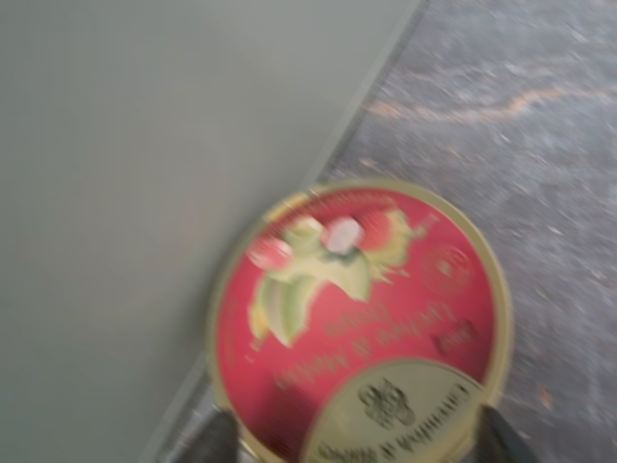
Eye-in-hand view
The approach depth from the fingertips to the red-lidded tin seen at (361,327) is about 1.3 inches.
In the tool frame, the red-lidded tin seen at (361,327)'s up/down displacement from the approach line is 0.1 inches up.
